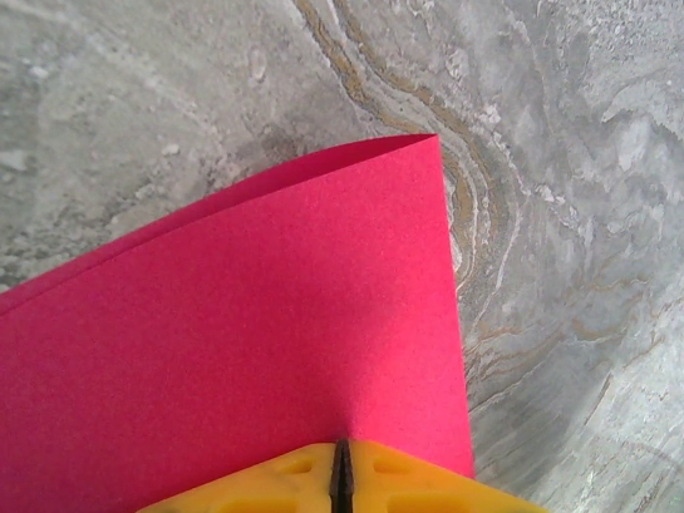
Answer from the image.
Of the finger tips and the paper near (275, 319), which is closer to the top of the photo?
the paper near (275, 319)
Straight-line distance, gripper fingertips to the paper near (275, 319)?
roughly 1.4 inches
